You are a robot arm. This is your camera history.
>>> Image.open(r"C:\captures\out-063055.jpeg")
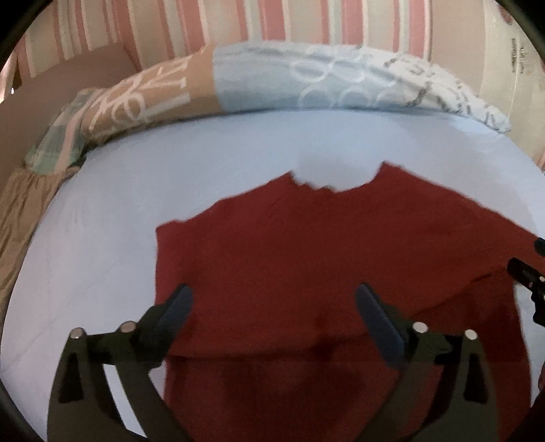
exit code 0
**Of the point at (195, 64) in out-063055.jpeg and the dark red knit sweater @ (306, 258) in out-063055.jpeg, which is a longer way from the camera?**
The point at (195, 64) in out-063055.jpeg

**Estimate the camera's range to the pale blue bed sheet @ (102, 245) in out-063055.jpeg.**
24.0 cm

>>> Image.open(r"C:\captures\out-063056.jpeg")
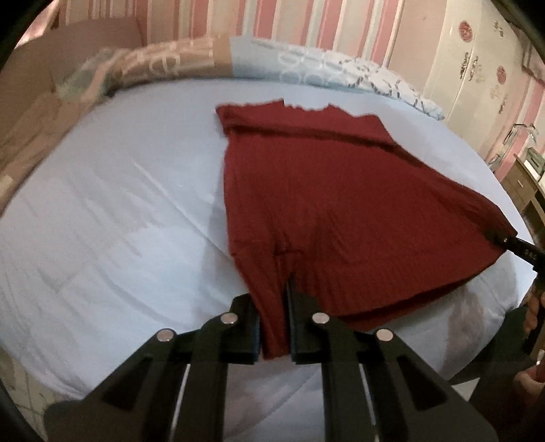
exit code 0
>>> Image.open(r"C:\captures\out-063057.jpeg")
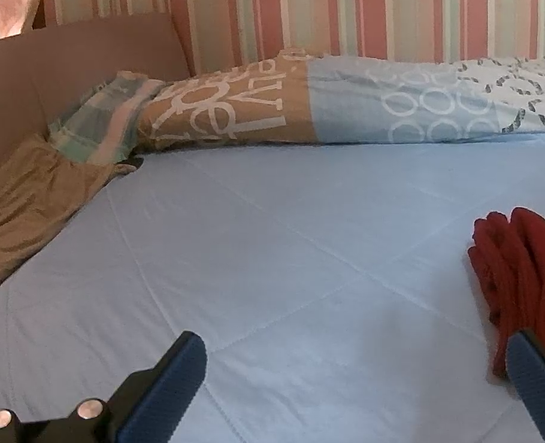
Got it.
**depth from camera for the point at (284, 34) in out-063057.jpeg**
174.6 cm

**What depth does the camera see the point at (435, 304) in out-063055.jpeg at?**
13.9 cm

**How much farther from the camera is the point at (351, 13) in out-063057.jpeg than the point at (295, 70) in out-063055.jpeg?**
120.4 cm

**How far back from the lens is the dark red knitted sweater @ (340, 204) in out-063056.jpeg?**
23.1 cm

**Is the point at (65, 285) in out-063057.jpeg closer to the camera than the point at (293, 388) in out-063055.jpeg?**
No

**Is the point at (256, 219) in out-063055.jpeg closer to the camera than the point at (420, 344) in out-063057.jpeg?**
Yes

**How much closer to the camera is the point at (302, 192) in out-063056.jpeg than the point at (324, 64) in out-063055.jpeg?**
16.9 cm

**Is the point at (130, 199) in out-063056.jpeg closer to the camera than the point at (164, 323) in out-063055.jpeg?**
No

